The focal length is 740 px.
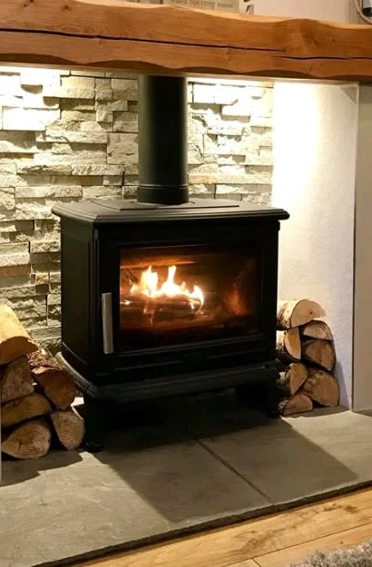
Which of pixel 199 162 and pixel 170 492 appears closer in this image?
pixel 170 492

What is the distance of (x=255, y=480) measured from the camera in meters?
2.41

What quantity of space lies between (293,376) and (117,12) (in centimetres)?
158

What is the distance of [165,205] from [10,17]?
903 mm

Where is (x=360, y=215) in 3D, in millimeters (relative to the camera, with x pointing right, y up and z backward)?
(686, 269, -2924)

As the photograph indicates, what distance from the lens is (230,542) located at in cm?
207

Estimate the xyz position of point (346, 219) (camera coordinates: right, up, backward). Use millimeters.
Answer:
(636, 257, -2958)

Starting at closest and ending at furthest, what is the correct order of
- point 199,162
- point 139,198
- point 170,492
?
point 170,492 → point 139,198 → point 199,162

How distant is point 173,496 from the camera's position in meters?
2.28

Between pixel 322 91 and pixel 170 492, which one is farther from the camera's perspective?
pixel 322 91

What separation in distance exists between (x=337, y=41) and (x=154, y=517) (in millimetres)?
1784

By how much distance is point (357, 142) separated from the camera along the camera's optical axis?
2880mm

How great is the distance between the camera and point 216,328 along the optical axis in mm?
2817

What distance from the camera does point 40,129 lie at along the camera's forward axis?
287cm

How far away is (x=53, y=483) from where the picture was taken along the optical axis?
2.37 m

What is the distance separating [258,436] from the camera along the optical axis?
9.06 ft

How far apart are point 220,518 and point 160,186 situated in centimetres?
121

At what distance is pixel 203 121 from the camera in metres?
3.26

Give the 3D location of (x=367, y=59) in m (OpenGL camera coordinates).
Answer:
(0.69, 0.85, -2.79)

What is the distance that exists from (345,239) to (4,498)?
161cm

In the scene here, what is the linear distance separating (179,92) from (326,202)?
31.6 inches

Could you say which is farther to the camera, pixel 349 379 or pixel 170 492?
pixel 349 379

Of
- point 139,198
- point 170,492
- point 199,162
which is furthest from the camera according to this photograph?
point 199,162
